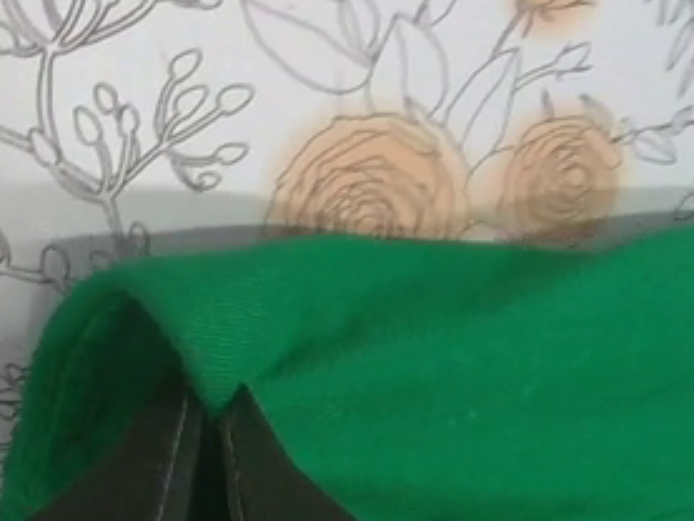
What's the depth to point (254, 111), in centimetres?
15.3 cm
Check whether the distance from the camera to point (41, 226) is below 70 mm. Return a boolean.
false
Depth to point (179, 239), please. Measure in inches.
6.0 in
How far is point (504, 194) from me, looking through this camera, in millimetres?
183 mm
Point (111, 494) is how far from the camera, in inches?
3.7 in
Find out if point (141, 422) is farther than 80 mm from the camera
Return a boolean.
true
